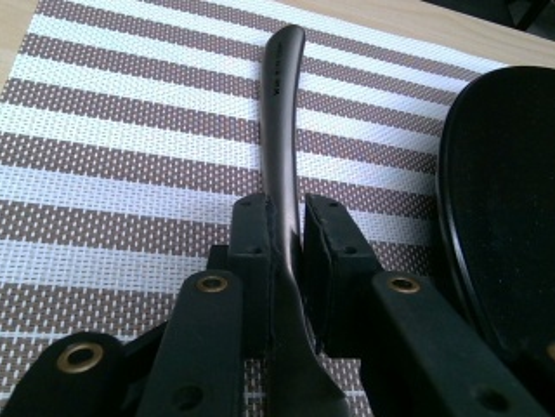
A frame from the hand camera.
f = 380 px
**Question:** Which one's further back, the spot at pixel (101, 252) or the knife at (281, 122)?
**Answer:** knife at (281, 122)

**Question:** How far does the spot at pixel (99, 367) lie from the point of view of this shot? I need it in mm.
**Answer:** 53

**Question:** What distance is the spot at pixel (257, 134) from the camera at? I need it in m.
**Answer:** 0.14

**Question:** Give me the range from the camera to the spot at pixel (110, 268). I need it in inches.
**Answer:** 4

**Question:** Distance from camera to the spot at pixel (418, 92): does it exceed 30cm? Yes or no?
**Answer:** no

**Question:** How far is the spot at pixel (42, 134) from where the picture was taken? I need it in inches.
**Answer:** 4

